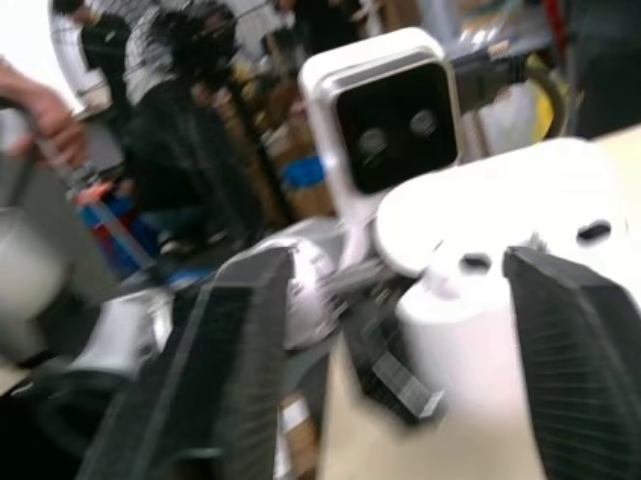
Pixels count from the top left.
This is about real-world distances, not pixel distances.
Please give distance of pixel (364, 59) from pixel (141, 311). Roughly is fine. 23 centimeters.
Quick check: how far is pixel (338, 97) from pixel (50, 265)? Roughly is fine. 20 centimeters.
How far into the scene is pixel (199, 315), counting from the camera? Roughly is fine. 7 centimeters.
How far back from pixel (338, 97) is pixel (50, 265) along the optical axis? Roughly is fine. 12 centimeters.
